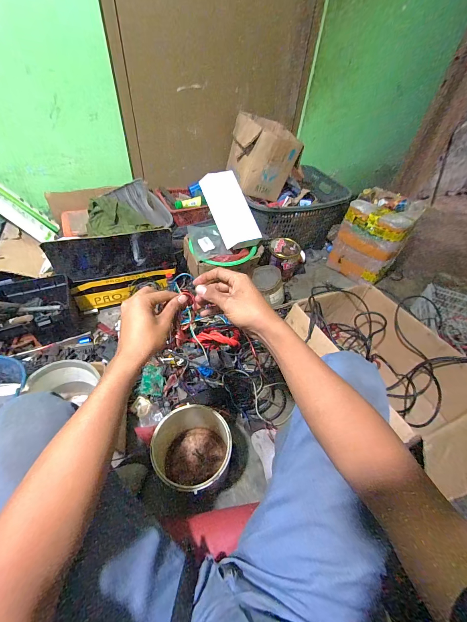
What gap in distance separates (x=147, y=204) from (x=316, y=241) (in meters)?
0.82

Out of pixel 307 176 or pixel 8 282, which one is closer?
pixel 8 282

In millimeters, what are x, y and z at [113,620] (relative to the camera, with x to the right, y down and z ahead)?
(-137, 353, 307)

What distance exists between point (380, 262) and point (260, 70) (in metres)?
0.93

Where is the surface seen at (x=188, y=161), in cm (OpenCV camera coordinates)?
(-20.1, -67.0, 121.3)

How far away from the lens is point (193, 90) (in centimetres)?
106.3

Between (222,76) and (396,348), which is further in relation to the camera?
(222,76)

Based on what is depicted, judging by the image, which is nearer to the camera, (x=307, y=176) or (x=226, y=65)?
(x=226, y=65)

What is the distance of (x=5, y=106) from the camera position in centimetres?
86.6

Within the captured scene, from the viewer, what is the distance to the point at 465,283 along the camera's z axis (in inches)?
59.07

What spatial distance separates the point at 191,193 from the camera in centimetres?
124.7

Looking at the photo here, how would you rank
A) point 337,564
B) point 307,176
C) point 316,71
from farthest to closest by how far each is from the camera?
point 307,176, point 316,71, point 337,564

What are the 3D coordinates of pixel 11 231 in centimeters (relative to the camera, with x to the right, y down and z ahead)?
(-83.6, -30.1, 101.7)

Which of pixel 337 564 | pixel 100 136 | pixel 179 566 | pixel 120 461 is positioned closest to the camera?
pixel 337 564

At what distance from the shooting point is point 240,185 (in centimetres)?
113.7

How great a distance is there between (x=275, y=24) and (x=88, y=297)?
1.25m

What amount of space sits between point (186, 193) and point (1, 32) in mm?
708

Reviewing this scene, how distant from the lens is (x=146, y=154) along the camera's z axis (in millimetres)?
1126

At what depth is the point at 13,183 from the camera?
1.00 m

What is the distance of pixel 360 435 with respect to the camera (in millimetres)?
324

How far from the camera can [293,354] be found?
369mm

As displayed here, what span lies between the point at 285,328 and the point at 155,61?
3.719 ft

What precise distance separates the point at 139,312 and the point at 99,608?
1.137 feet
